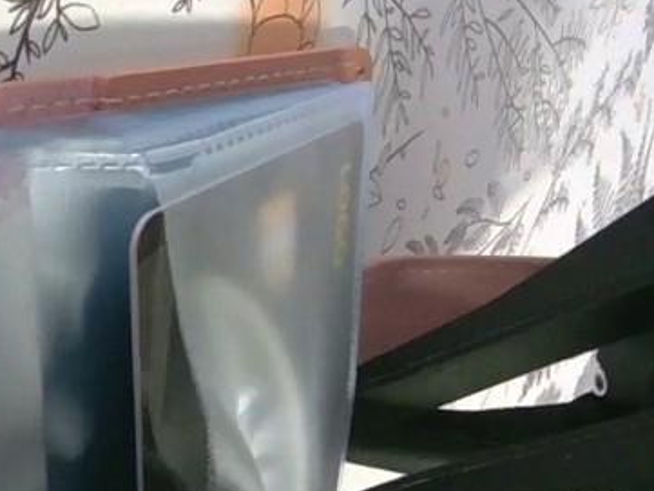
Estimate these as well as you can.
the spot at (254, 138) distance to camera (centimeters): 9.0
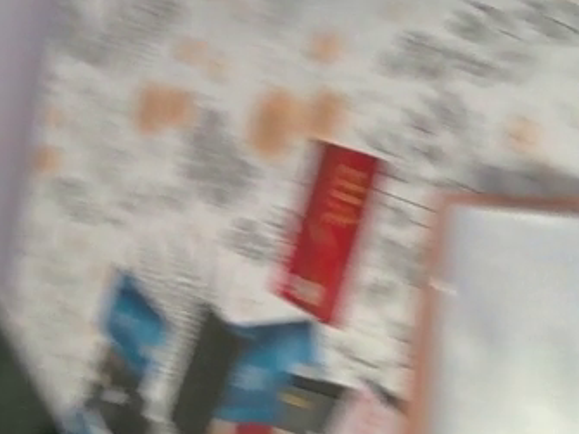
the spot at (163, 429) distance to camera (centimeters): 46.7
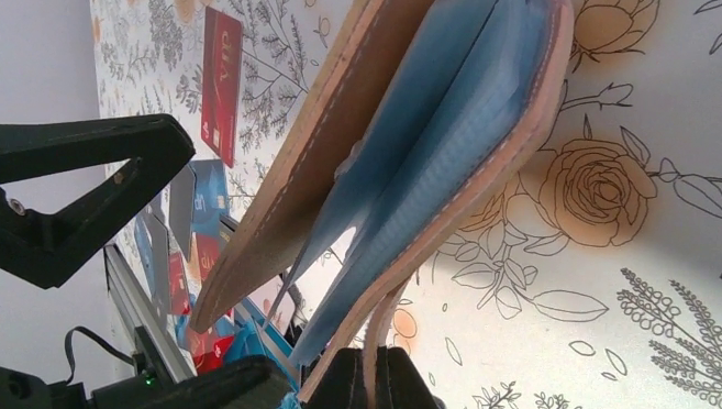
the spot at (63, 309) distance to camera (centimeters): 70.7
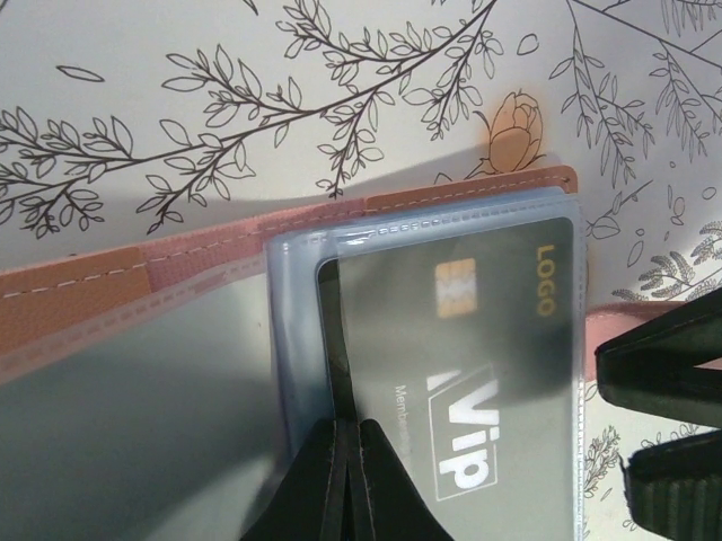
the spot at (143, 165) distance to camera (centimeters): 7.4
